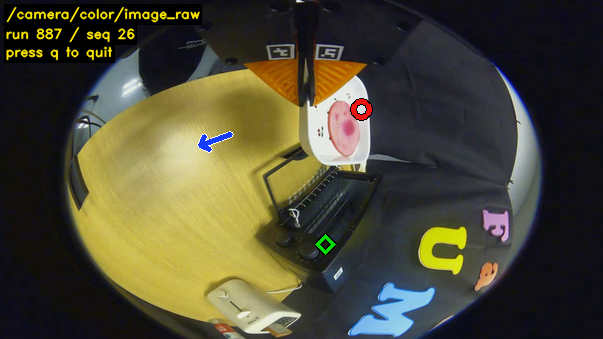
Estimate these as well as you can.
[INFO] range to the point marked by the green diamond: 25 centimetres
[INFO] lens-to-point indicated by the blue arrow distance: 20 centimetres
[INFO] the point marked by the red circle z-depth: 23 centimetres
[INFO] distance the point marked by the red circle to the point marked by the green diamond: 27 centimetres
